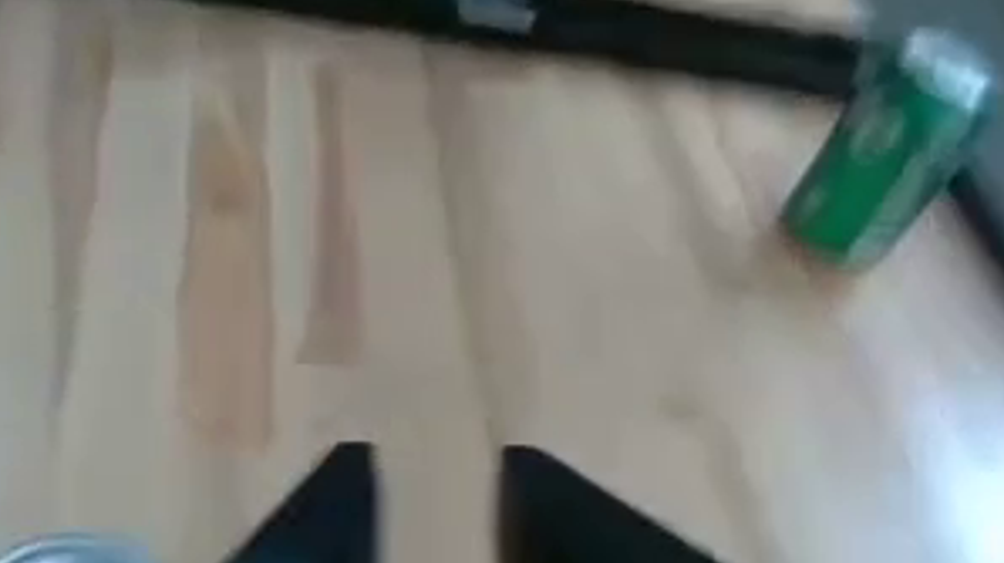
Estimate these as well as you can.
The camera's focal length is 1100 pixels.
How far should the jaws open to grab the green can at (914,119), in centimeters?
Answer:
Close to 6.2 cm.
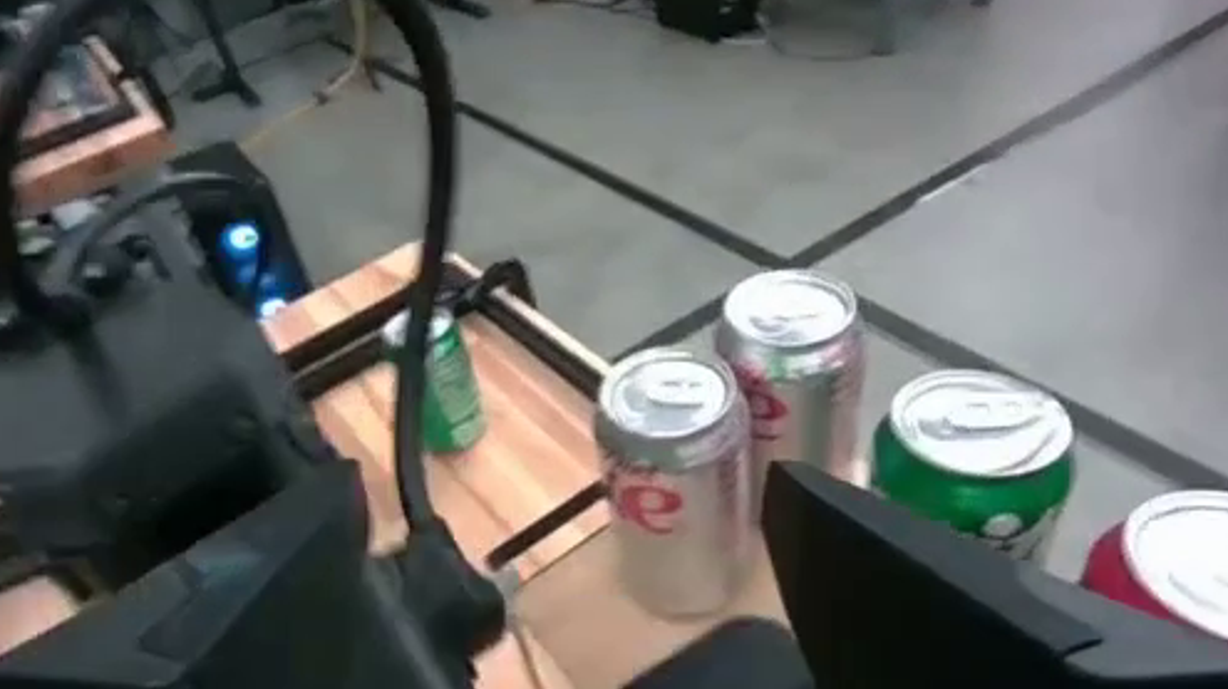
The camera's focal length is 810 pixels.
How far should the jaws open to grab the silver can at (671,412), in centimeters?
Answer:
Close to 5.8 cm.
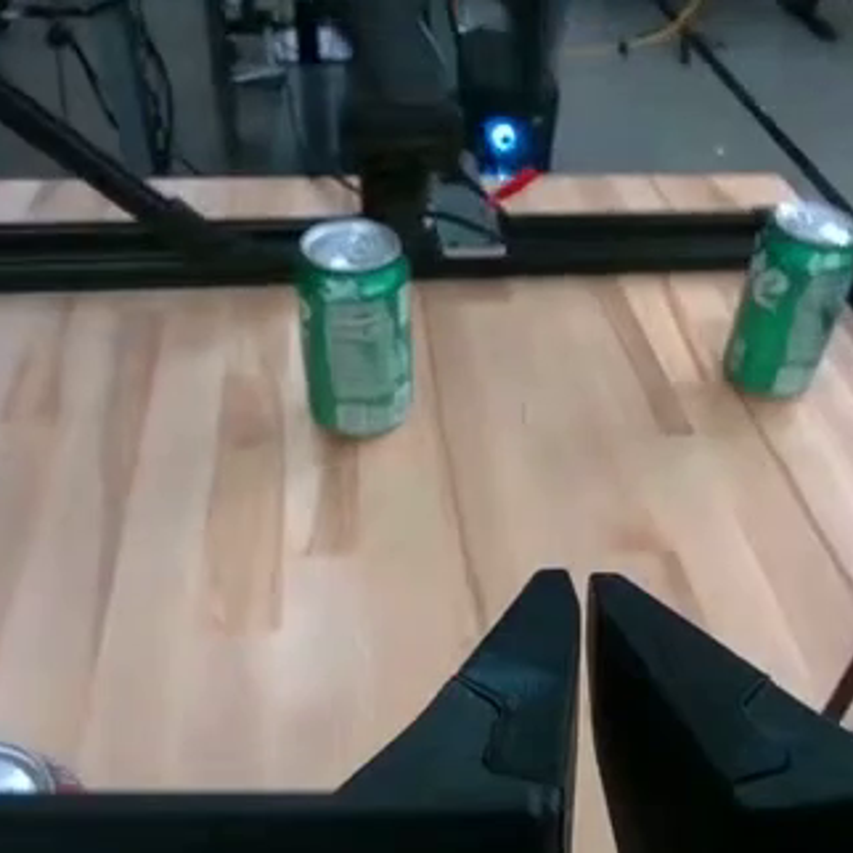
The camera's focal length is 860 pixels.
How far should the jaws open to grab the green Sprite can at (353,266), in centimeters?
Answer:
Close to 6.1 cm.
